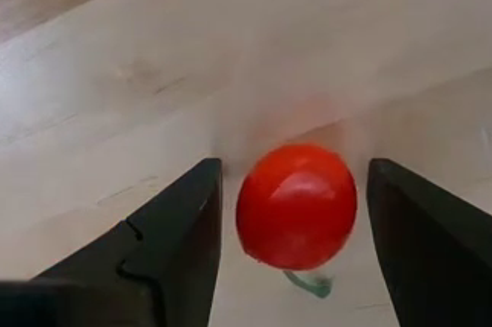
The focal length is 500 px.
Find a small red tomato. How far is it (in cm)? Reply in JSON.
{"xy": [296, 207], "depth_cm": 9.5}
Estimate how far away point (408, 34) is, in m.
0.090
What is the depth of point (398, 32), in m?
0.090
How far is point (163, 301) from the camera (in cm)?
6.1
